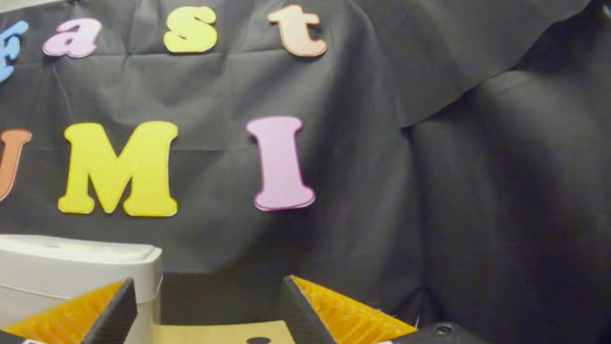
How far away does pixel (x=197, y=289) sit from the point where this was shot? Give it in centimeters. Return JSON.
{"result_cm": 69}
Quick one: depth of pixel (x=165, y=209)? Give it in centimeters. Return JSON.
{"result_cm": 72}
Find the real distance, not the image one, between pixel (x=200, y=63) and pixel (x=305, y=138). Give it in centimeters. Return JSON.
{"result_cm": 44}
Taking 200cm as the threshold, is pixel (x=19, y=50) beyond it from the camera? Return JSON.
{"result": false}
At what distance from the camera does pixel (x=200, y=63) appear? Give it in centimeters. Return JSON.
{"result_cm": 88}
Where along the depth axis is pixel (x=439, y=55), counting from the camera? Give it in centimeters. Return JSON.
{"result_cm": 73}
